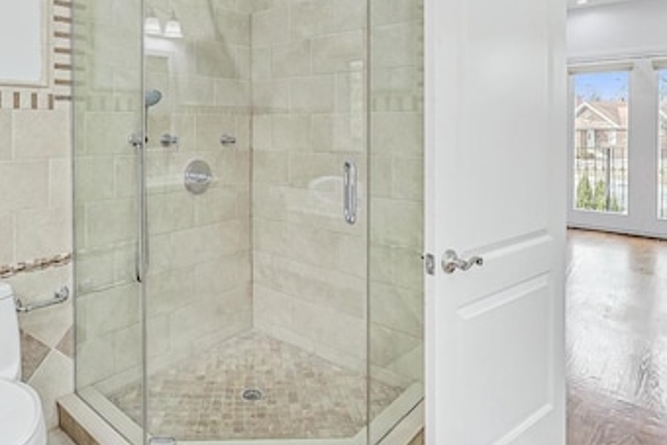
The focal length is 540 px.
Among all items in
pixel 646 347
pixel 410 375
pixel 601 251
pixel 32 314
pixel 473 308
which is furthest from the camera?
pixel 601 251

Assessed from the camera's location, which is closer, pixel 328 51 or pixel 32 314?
pixel 32 314

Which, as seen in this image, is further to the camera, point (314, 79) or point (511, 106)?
point (314, 79)

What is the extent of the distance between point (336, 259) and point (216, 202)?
0.65m

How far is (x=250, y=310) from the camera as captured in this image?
286 centimetres

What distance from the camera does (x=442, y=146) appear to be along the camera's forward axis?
1.46 meters

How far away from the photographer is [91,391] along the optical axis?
2200mm

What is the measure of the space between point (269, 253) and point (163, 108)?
969 millimetres

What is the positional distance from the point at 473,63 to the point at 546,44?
0.47 metres

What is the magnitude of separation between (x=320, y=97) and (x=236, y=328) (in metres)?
1.25

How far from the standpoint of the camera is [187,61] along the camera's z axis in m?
2.35

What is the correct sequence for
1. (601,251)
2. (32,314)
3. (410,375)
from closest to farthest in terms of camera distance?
(32,314) → (410,375) → (601,251)

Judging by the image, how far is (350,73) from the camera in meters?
2.44

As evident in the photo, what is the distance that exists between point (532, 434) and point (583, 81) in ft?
18.4

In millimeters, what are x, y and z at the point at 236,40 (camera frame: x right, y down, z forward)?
(-493, -918, 2565)

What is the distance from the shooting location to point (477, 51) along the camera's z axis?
5.09ft

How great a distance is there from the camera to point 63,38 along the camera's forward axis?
6.45 ft

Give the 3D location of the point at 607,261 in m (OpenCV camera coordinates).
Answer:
(2.36, 0.31, 5.27)

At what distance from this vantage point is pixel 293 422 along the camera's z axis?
2145 millimetres

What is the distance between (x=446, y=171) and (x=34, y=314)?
165 cm

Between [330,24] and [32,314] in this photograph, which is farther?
[330,24]

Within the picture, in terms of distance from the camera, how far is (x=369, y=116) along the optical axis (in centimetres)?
235

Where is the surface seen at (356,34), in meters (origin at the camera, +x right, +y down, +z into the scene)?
(0.09, -0.85, 2.37)
